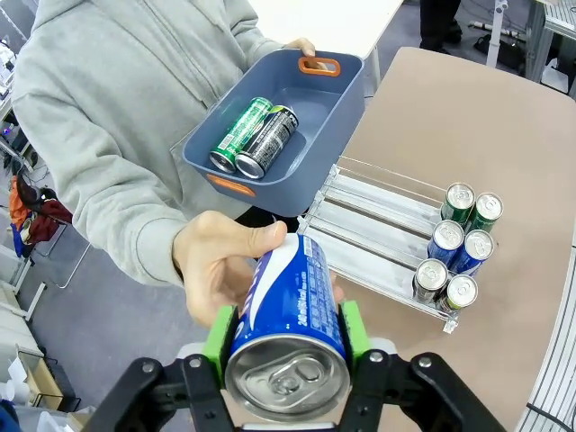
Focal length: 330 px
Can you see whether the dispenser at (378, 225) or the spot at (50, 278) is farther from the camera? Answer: spot at (50, 278)
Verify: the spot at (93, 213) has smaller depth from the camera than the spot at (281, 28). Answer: Yes
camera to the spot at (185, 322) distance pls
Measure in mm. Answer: 1649
